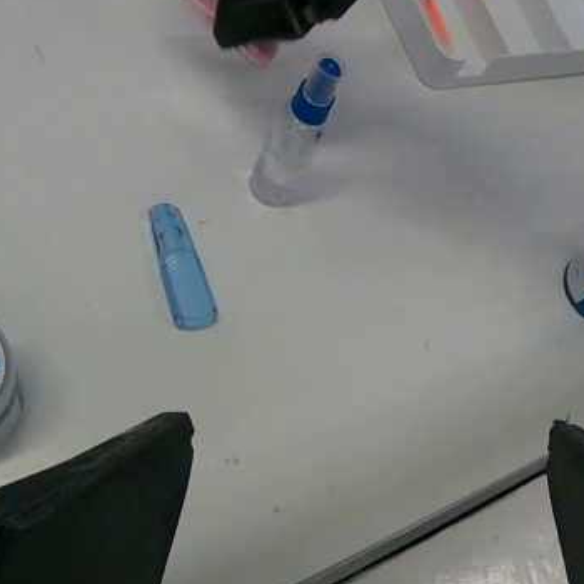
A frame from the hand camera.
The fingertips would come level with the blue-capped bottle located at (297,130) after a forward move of 269 mm.
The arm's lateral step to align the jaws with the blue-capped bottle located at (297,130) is 52 mm left.
